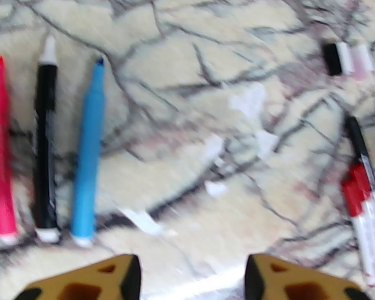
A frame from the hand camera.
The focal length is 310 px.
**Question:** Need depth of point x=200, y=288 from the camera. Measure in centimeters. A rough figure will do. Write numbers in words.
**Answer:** twenty-one centimetres

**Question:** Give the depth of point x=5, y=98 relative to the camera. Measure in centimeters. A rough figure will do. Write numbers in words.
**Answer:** seventeen centimetres

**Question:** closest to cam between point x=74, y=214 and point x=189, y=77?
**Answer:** point x=74, y=214

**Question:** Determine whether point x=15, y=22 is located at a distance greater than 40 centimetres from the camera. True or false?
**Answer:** false

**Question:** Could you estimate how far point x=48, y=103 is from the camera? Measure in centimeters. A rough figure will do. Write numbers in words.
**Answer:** seventeen centimetres

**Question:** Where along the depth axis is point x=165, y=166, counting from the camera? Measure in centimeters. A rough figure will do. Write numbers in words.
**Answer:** twenty-one centimetres

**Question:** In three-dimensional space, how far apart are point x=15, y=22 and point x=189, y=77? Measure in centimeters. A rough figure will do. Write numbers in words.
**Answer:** fourteen centimetres

